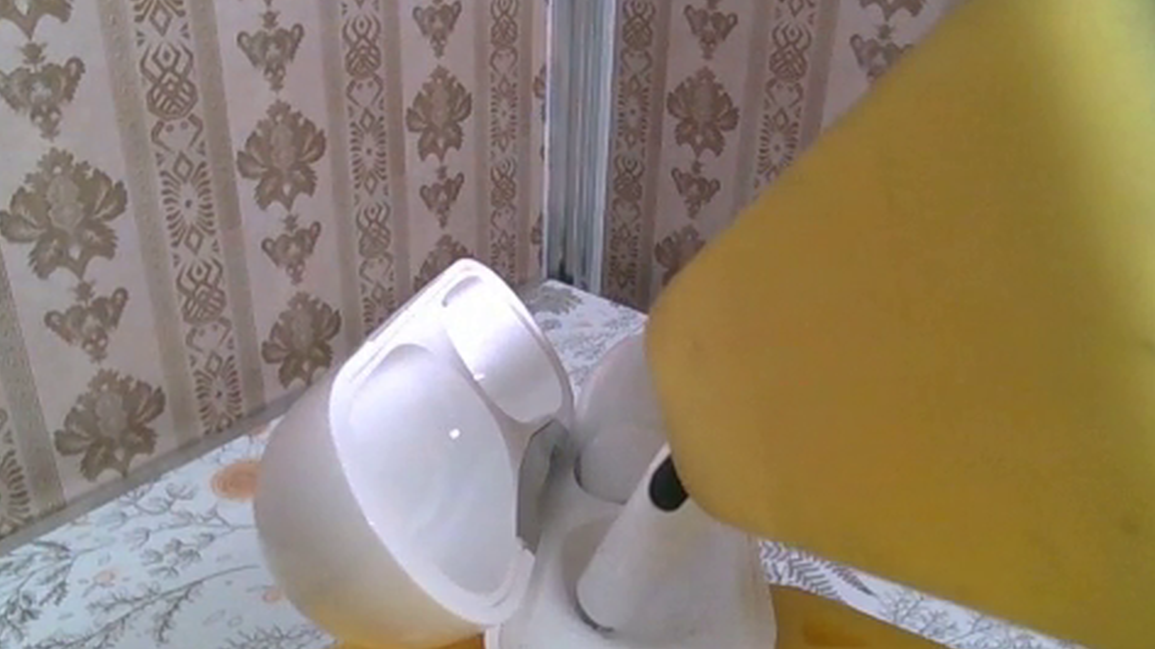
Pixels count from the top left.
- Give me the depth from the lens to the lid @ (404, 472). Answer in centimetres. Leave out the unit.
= 6.9
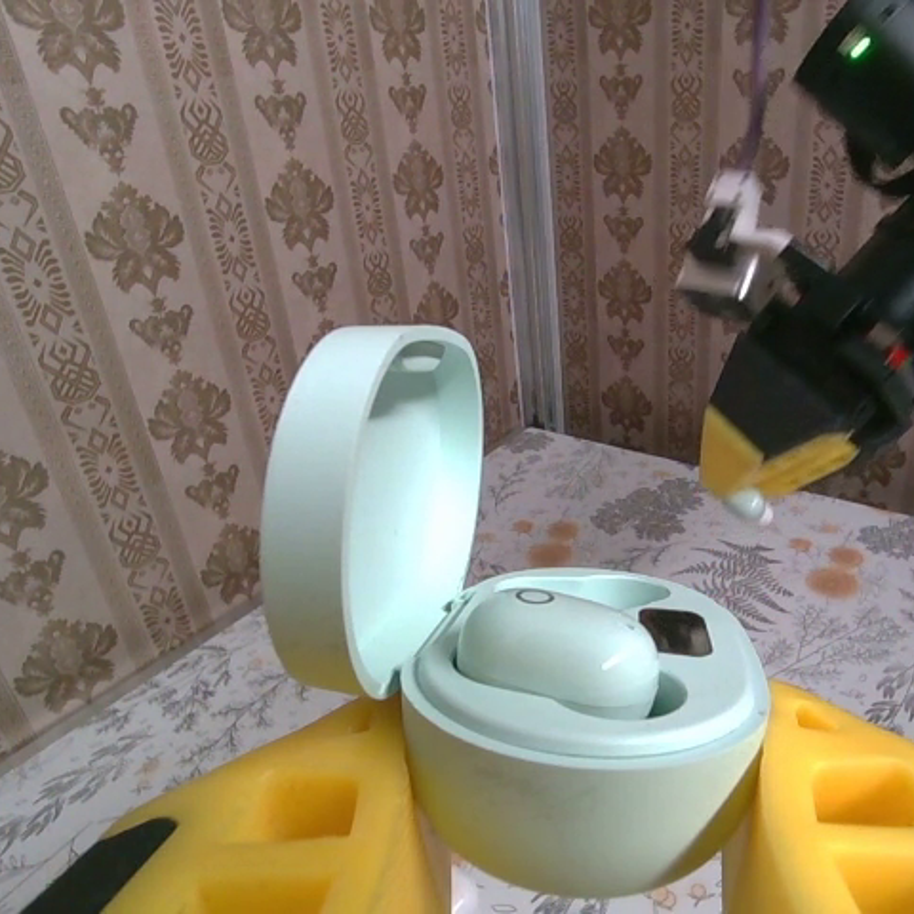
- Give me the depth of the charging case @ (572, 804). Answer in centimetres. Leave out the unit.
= 6.6
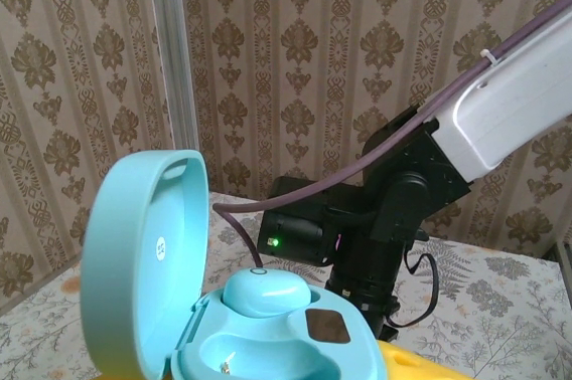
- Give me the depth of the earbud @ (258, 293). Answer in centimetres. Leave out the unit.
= 8.9
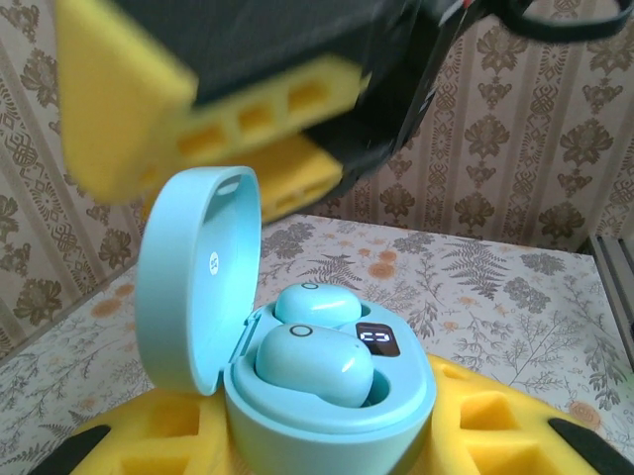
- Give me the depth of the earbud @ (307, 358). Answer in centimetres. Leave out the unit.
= 5.9
